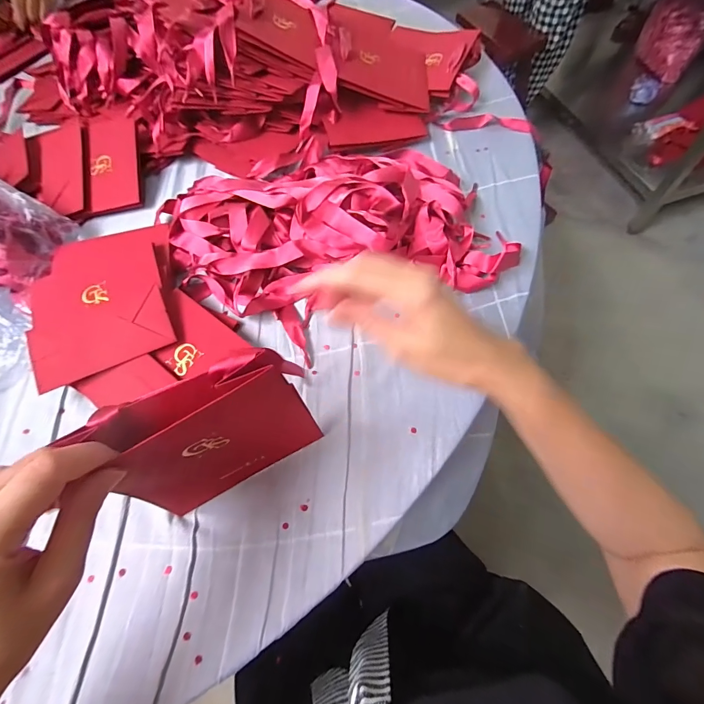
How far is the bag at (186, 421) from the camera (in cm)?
25.9
